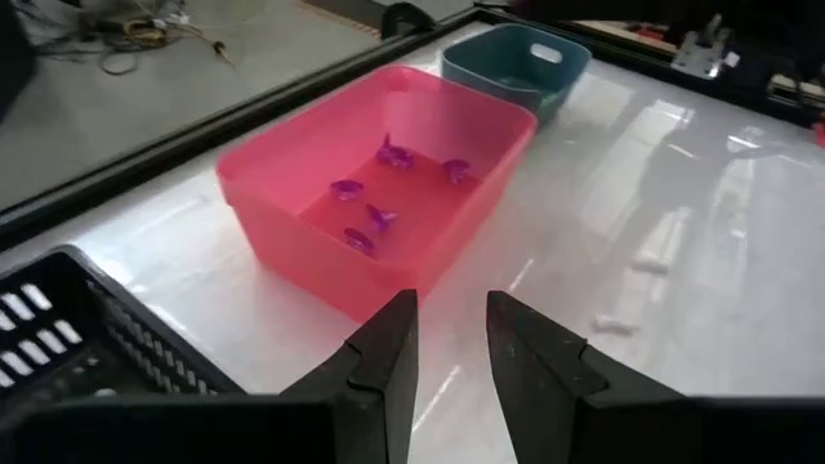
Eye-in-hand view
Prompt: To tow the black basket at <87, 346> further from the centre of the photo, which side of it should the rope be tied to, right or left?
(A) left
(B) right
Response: A

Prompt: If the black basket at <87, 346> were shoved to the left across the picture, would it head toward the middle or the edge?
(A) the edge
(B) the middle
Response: A

